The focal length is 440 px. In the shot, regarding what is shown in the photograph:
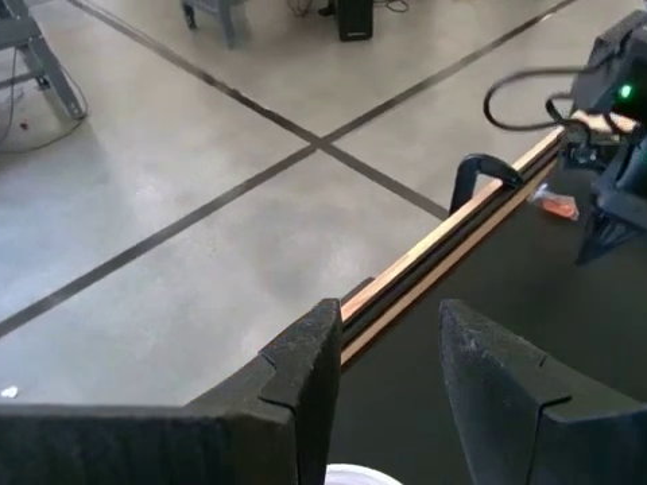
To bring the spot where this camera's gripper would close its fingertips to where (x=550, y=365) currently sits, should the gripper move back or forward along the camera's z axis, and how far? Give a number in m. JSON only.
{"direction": "back", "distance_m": 0.041}

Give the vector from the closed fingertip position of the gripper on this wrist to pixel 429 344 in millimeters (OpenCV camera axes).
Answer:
(103, 96, 379)

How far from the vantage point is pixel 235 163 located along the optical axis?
226.2 cm

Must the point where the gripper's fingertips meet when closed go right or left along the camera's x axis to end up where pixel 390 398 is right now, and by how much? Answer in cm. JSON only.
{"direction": "right", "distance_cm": 5.2}

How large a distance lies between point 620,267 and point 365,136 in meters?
1.906

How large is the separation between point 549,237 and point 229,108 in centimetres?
240.6

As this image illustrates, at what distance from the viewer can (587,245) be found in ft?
1.517

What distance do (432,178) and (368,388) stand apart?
1.718 meters

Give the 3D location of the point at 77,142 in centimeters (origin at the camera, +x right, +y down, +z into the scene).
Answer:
(-136.5, -55.8, 251.7)

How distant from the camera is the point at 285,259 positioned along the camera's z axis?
176.8cm

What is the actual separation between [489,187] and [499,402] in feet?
2.055

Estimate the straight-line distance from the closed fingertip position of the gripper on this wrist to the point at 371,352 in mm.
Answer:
396

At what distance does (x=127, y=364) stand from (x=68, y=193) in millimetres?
1111

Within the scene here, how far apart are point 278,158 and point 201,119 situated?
65.4 cm

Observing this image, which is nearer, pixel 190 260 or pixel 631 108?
pixel 631 108

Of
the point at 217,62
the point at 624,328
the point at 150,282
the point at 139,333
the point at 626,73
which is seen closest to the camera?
the point at 626,73

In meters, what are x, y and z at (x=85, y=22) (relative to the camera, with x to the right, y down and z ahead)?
(-2.001, -1.860, 3.812)

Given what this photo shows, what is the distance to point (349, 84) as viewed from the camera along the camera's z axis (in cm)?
276.6

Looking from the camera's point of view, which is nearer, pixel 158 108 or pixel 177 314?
pixel 177 314

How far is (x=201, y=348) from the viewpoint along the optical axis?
4.972 feet

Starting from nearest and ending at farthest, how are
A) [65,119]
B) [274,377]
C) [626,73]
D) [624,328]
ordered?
[274,377] < [626,73] < [624,328] < [65,119]

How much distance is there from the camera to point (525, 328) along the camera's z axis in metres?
0.488

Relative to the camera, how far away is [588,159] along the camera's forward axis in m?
0.447

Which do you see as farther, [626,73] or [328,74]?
[328,74]

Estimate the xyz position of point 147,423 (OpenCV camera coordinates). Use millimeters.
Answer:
(-14, 14, 35)

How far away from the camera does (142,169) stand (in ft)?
7.526

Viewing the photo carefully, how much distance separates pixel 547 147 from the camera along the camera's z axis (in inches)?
27.45
